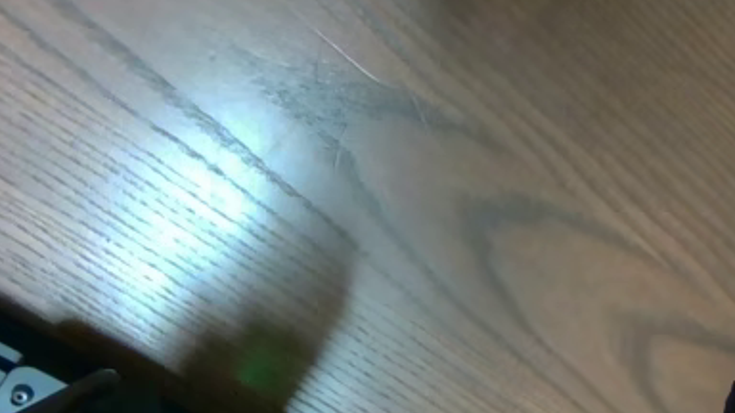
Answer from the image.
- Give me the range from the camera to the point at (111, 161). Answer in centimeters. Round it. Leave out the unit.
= 30
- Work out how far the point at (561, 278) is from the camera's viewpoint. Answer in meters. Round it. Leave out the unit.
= 0.31
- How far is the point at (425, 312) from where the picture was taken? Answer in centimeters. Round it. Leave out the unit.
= 32
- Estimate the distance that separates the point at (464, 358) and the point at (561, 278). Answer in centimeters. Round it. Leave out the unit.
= 7
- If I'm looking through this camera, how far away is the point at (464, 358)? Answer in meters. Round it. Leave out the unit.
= 0.32
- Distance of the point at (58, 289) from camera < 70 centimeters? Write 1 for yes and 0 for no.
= 1
